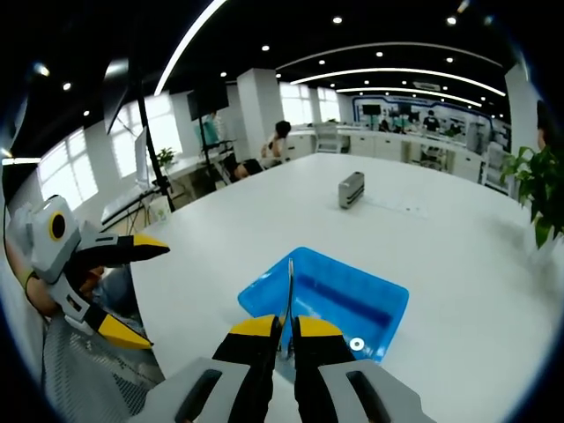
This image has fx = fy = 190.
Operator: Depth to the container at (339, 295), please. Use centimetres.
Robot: 23.6 centimetres
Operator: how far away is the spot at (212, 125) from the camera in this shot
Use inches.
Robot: 58.7 inches
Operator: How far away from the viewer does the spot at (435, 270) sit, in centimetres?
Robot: 23.5 centimetres
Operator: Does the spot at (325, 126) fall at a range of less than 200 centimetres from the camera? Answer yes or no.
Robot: no
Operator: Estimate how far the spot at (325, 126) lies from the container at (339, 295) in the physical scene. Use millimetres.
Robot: 2909 millimetres
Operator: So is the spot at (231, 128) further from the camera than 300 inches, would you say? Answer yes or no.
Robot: no
